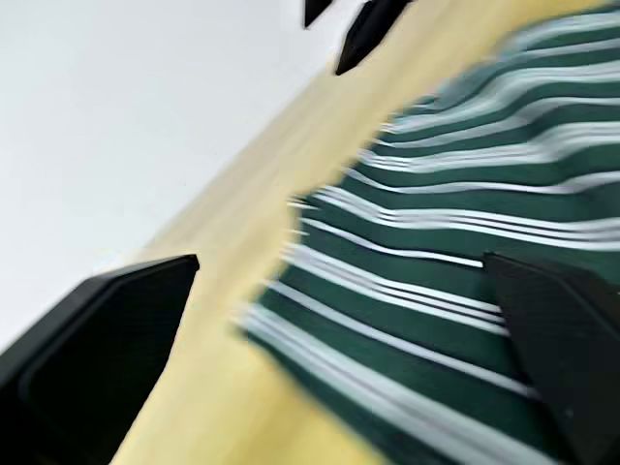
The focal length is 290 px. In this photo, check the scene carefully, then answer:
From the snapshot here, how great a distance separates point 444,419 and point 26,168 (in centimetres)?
69.4

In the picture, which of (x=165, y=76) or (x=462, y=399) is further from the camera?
(x=165, y=76)

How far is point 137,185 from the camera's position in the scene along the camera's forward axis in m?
0.596

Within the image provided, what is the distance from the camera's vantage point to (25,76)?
0.479 metres

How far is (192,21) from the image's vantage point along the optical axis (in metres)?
0.608

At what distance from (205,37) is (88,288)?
75.6 cm

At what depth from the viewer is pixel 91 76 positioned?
532 mm

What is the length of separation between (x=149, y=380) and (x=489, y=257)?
0.327ft

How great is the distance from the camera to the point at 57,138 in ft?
1.693

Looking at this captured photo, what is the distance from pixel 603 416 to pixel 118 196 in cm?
70.1

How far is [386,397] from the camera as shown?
11.9cm

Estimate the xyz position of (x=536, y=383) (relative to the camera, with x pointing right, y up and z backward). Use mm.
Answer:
(54, -33, -72)

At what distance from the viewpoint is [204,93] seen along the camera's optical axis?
0.645m

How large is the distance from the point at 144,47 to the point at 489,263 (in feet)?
2.412

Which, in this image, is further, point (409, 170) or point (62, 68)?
point (62, 68)

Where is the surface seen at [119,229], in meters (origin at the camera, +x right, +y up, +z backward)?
(-0.393, 0.037, -0.586)

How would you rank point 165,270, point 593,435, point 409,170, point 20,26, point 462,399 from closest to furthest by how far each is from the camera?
point 593,435, point 165,270, point 462,399, point 409,170, point 20,26

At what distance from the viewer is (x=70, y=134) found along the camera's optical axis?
525 mm

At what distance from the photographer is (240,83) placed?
0.687 meters

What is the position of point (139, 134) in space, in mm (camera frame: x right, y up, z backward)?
(-355, 228, -589)

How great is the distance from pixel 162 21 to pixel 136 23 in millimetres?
50

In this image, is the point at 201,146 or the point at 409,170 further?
the point at 201,146

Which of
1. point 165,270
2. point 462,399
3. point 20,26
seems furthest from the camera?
point 20,26
